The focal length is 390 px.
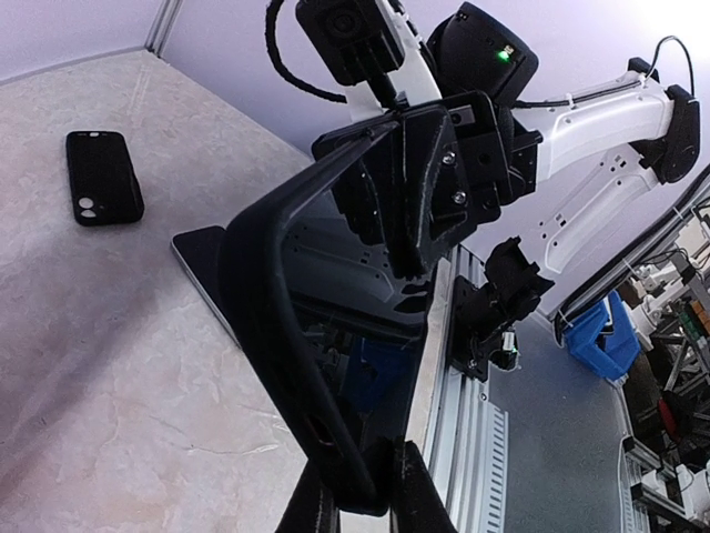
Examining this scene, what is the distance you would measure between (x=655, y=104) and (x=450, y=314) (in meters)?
0.394

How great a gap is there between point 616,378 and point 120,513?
894 millimetres

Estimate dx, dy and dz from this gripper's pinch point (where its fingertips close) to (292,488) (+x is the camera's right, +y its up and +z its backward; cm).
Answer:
(-5.2, -12.5, -18.2)

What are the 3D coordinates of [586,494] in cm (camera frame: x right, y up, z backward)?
(34.9, -34.5, -45.4)

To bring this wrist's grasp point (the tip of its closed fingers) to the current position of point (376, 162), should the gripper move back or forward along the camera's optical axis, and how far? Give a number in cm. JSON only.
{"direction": "forward", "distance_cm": 5.2}

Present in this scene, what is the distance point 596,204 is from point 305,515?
0.476 meters

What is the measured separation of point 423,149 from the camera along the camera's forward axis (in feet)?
0.512

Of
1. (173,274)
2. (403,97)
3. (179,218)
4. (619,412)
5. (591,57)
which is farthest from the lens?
(619,412)

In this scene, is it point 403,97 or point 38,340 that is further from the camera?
point 38,340

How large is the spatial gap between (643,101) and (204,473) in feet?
1.657

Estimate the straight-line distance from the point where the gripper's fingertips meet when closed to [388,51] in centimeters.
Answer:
16.0

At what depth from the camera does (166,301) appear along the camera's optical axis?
324 millimetres

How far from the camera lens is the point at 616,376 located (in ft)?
2.309

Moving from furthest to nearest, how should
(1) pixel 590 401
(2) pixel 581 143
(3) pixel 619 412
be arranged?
(3) pixel 619 412 → (1) pixel 590 401 → (2) pixel 581 143

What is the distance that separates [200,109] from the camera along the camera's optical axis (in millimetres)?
560

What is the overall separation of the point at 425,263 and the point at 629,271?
0.719 m

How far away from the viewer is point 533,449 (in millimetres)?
461

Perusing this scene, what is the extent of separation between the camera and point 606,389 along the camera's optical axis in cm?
72.5

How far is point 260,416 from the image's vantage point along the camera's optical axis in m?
0.305

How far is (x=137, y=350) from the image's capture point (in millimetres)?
278

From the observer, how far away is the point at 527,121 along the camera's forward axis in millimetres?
288

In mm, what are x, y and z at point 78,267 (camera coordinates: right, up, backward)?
(-247, 0, -288)

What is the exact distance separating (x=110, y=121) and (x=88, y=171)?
0.123m

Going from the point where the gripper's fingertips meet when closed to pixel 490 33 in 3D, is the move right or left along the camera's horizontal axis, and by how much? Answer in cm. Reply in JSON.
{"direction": "right", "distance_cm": 8.7}

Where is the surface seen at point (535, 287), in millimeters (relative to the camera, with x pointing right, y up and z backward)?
(228, -25, -465)

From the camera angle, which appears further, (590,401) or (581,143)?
(590,401)
